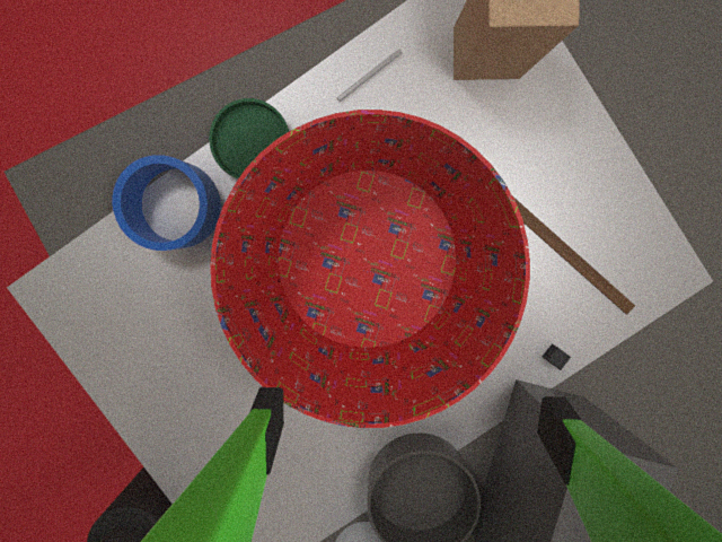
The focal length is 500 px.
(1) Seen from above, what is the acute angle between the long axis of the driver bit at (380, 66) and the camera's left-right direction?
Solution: Approx. 37 degrees.
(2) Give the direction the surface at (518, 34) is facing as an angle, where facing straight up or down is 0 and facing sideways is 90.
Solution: Approx. 90 degrees.
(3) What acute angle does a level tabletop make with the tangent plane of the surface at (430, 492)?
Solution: Approx. 0 degrees.
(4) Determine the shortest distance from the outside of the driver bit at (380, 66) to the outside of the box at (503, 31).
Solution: Approx. 5 cm.
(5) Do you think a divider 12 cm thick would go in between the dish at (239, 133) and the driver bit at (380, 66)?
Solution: No.
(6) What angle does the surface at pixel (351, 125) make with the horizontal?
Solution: Approx. 80 degrees.
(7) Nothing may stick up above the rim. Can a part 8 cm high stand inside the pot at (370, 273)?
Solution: Yes.
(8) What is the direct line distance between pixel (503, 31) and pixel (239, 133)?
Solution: Approx. 28 cm.
